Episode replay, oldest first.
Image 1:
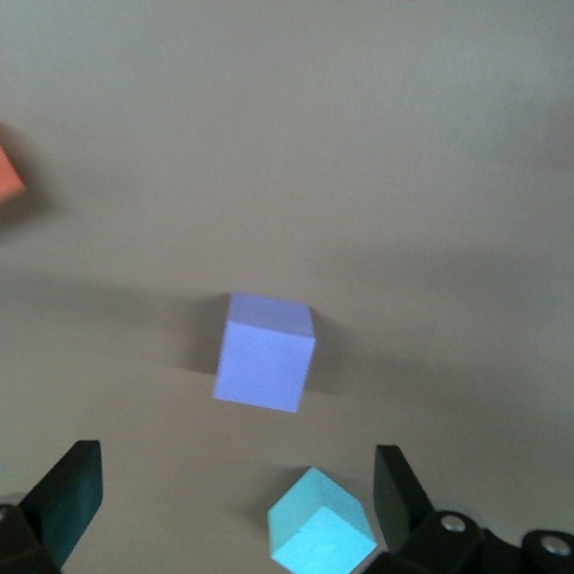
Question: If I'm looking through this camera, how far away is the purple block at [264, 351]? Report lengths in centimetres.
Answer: 30.9 cm

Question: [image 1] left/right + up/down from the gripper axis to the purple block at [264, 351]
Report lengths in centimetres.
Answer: right by 0.8 cm, then up by 1.0 cm

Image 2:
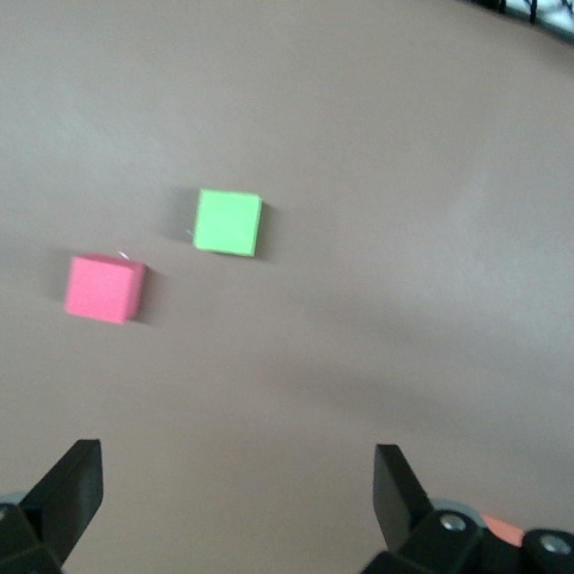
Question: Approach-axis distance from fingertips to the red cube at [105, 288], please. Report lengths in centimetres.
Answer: 31.6 cm

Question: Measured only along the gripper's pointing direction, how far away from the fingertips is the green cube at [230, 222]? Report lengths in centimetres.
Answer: 31.8 cm

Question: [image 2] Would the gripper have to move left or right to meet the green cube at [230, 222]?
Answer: left

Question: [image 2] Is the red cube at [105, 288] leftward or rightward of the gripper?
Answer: left

